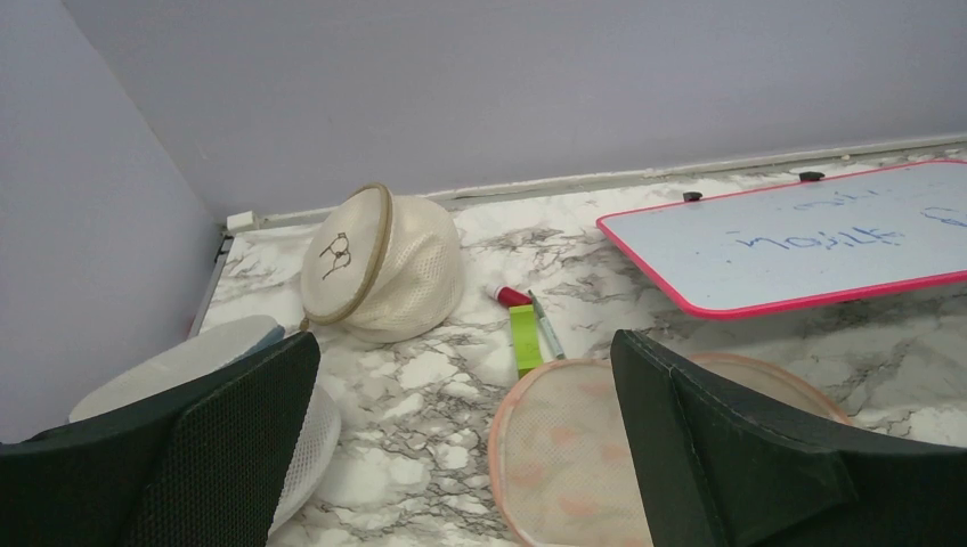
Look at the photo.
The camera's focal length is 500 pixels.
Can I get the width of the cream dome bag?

18.0cm

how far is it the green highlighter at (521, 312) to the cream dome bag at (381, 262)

15.3cm

